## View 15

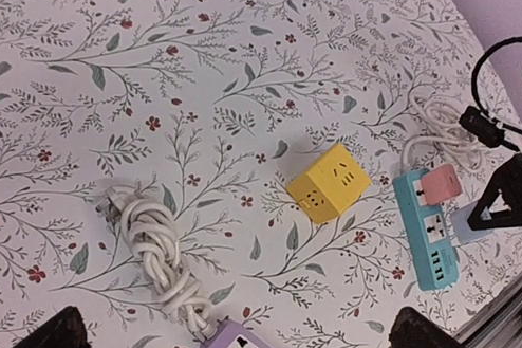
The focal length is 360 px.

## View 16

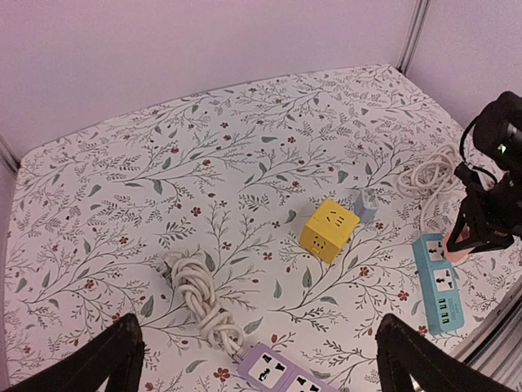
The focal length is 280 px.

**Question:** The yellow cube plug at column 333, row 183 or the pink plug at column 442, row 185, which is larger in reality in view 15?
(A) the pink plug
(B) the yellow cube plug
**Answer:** (B)

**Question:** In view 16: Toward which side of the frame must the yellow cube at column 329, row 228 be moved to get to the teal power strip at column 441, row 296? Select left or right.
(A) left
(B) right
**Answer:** (B)

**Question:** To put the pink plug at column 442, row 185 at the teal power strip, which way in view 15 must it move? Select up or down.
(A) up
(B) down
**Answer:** (B)

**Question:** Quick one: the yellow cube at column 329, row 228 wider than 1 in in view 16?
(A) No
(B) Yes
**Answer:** (B)

